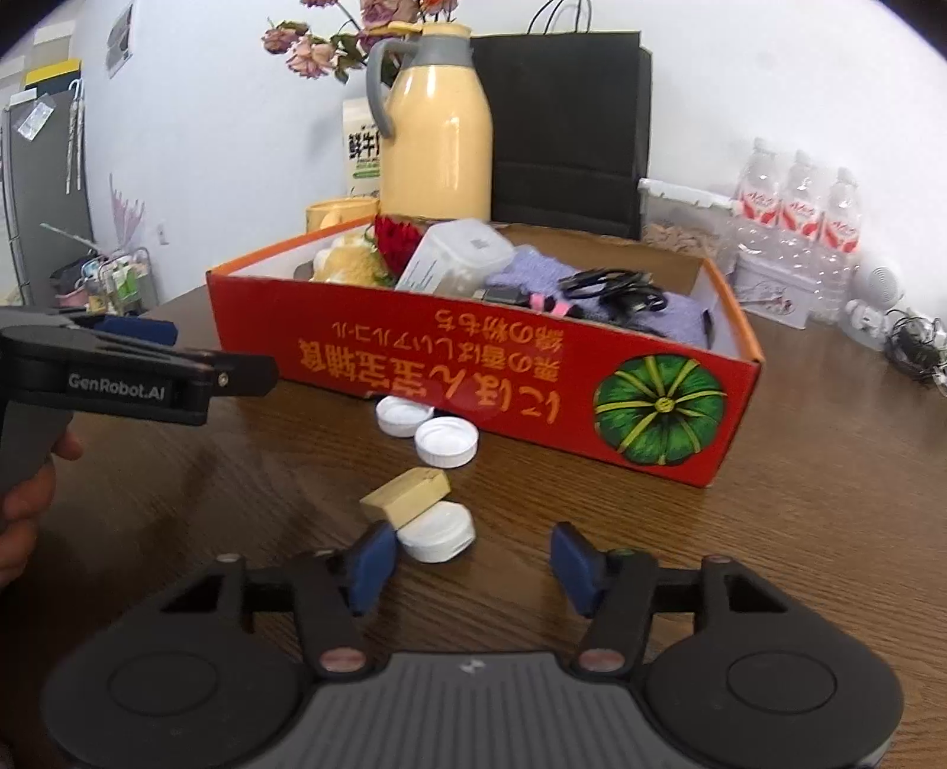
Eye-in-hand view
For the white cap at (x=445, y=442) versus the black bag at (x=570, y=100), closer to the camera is the white cap.
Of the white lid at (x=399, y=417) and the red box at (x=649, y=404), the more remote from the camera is the white lid.
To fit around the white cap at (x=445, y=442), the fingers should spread 3 cm.
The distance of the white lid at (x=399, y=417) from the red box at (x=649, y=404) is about 12 cm.
